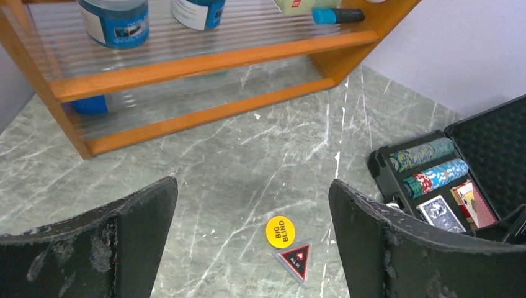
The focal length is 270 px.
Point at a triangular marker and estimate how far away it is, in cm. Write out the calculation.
Position in the image: (293, 256)
Opposite edges: (291, 246), (304, 282)
Size in pixels = √((304 − 291)² + (282 − 246)²) = 38 px
True size ≈ 5.6 cm
Distance = focal length × true size / size in pixels = 270 × 5.6 / 38 = 39.8 cm
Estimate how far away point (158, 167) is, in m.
0.407
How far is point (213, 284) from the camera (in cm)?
37.0
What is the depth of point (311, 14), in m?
0.417
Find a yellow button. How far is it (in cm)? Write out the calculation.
Position in the image: (280, 230)
Opposite edges: (280, 216), (280, 248)
Size in pixels = 248 − 216 = 32 px
True size ≈ 4.9 cm
Distance = focal length × true size / size in pixels = 270 × 4.9 / 32 = 41.3 cm
